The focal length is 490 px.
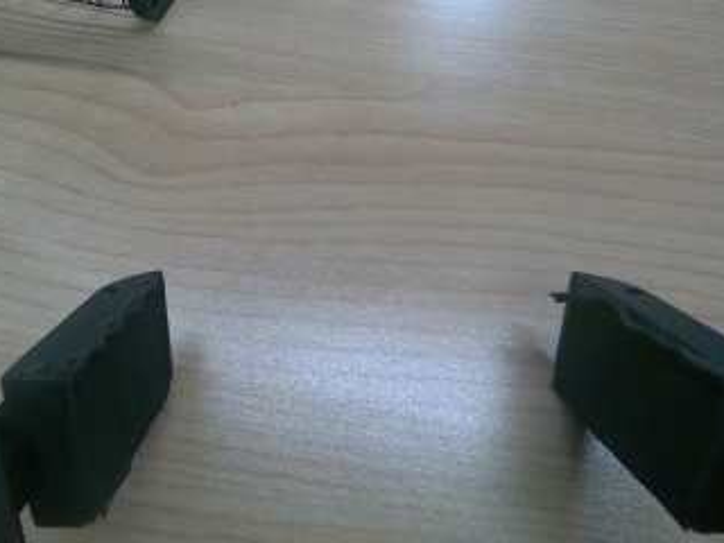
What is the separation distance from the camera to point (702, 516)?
66 millimetres

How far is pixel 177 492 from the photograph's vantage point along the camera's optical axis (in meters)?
0.090

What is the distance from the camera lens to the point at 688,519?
6.7 cm

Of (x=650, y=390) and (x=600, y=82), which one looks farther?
(x=600, y=82)

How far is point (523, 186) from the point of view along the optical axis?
0.131m

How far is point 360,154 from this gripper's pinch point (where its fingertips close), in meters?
0.044

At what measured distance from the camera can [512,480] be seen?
0.096 meters

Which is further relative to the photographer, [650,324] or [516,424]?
[516,424]

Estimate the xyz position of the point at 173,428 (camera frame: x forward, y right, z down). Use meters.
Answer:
(0.095, -0.038, 0.032)

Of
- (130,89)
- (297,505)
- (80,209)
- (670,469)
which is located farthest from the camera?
(130,89)

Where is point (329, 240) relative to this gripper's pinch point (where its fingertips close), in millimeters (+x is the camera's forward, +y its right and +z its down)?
(6, -7, -16)

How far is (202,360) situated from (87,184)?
5.9cm

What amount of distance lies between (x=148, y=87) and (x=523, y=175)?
10.9 cm

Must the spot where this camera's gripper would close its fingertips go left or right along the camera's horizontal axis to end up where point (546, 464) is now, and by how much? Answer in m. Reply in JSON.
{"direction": "right", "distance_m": 0.037}

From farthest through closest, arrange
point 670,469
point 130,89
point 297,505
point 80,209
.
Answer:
point 130,89 > point 80,209 > point 297,505 > point 670,469

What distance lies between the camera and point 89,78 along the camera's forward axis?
139 mm

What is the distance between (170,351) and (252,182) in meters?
0.048

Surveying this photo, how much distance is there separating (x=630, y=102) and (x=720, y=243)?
0.158ft

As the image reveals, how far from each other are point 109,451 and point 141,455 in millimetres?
26

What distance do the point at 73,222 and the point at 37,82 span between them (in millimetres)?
55

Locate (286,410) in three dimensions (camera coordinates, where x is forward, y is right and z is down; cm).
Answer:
(9.9, -1.6, 2.8)

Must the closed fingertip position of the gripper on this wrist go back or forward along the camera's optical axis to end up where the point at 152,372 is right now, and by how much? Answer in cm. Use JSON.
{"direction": "back", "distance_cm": 3.1}

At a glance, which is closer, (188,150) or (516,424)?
(516,424)

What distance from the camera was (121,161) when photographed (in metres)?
0.125

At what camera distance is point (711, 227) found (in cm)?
12.9

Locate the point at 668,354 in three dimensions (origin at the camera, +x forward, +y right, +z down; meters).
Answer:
(0.069, 0.041, 0.011)

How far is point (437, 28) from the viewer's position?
160 mm
